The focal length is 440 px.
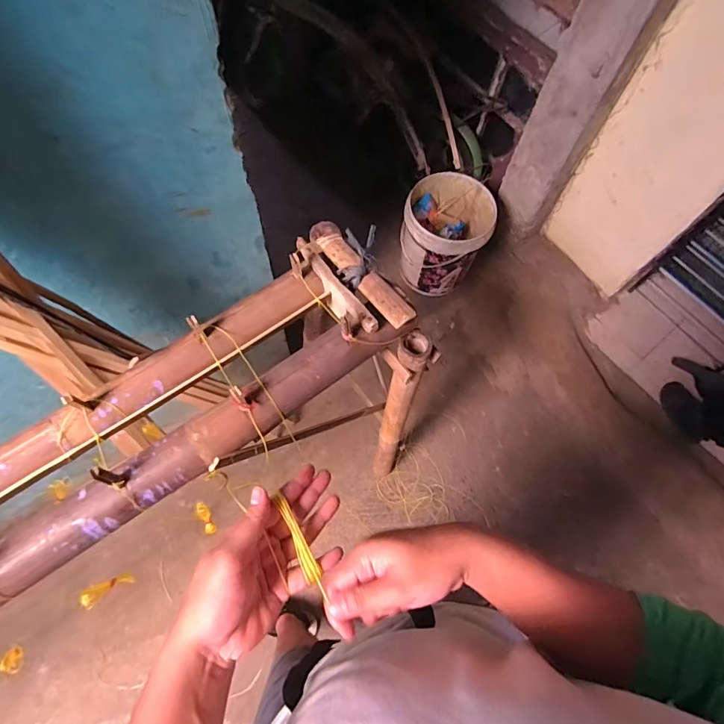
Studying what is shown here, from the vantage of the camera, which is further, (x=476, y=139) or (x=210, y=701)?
(x=476, y=139)

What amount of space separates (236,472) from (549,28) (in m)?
1.678

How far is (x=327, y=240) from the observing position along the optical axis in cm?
72.4

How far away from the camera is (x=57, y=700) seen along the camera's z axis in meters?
1.217

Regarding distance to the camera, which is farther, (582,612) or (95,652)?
(95,652)

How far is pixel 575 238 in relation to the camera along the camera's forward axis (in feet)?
5.591

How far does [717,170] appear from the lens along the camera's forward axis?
1.187m

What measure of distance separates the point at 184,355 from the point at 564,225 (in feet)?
5.172

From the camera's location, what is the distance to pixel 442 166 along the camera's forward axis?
1.630 m

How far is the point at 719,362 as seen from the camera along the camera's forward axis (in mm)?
1673

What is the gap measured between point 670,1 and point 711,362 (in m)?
1.240

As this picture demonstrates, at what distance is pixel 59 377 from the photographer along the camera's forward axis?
29.99 inches

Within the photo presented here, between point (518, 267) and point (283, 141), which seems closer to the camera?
point (518, 267)

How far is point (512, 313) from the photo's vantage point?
170.4cm

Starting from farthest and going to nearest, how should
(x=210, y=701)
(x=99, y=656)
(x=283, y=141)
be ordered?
1. (x=283, y=141)
2. (x=99, y=656)
3. (x=210, y=701)

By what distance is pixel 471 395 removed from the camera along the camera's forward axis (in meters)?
1.635

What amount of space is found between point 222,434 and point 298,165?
1.625 meters

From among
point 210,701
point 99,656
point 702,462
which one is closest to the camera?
point 210,701

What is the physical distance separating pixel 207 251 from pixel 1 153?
39.0cm

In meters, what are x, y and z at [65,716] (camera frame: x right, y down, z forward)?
(-0.821, 0.982, 1.204)

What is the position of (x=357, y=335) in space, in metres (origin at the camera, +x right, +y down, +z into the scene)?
(-0.006, -0.040, 0.658)

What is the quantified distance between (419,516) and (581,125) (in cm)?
127.1

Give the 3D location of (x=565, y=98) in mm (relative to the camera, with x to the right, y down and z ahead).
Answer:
(576, -747, 1232)
